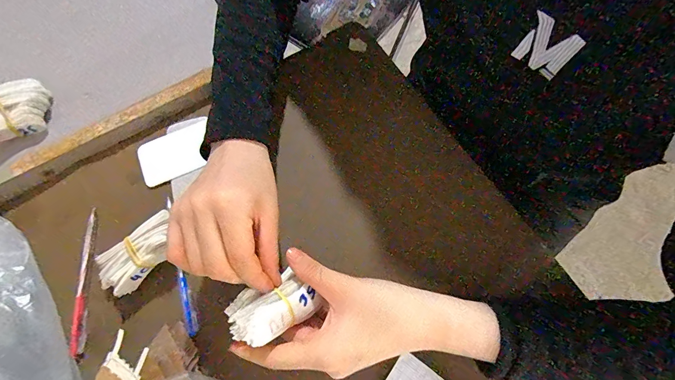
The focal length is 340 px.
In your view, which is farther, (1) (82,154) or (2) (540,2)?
(1) (82,154)

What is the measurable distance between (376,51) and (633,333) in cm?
35.7

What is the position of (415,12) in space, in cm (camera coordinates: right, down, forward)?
(20.6, -46.6, 89.2)

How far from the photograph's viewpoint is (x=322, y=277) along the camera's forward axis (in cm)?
26.0

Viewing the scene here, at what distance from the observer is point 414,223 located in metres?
0.385

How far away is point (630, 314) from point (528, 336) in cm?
8.0

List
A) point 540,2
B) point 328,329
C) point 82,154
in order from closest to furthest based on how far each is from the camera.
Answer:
point 328,329 < point 540,2 < point 82,154

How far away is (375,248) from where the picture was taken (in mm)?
384

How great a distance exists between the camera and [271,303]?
25.4 cm

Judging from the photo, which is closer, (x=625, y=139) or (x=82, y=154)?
(x=625, y=139)

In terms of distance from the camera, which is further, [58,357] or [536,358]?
[536,358]

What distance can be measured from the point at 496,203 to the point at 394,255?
120 mm

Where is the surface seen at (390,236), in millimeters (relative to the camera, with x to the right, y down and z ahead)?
(60, 53, 387)

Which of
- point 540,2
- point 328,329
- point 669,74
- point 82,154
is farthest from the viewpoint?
point 82,154

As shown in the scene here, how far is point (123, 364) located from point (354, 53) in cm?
36.4

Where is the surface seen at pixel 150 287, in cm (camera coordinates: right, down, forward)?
(-18.1, 9.4, 32.9)

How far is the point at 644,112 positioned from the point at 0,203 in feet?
2.014

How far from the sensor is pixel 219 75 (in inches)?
13.98

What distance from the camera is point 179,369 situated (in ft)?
0.933

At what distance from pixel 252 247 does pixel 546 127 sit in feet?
0.994

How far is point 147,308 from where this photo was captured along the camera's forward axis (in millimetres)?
320

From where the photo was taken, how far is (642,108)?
0.282m

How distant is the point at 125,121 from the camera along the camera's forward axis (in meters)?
0.364
